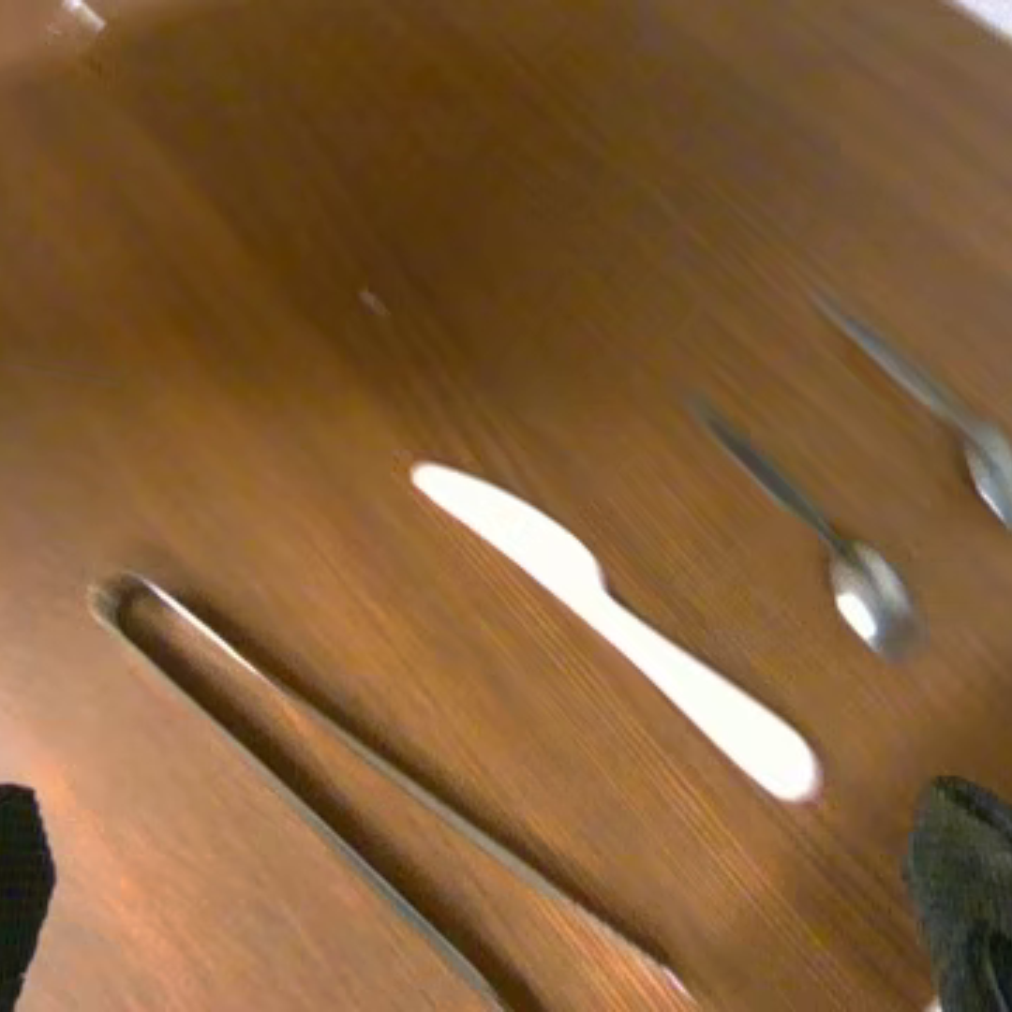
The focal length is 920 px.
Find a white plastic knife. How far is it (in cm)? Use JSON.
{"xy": [751, 735], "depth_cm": 31.5}
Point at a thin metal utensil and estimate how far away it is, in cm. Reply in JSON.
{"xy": [127, 586], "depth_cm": 33.3}
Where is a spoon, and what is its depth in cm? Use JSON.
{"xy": [870, 594], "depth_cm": 33.9}
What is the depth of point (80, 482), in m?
0.352
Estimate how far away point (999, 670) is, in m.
0.330
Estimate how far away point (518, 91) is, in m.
0.462
